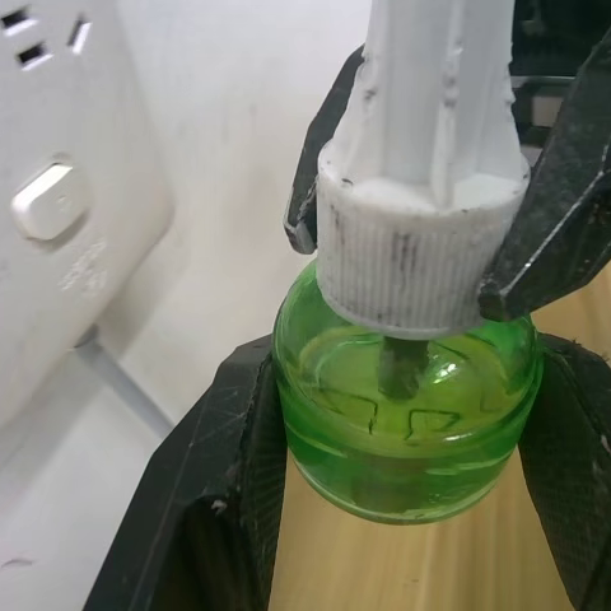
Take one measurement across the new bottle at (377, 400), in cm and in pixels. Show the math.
Real size ≈ 3.8 cm
Edges: (276, 374), (519, 437)
Size in the image = √((519 - 276)² + (437 - 374)²) = 251 px
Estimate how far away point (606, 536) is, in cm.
6.1
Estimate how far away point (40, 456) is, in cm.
15.9
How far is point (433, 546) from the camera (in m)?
0.28
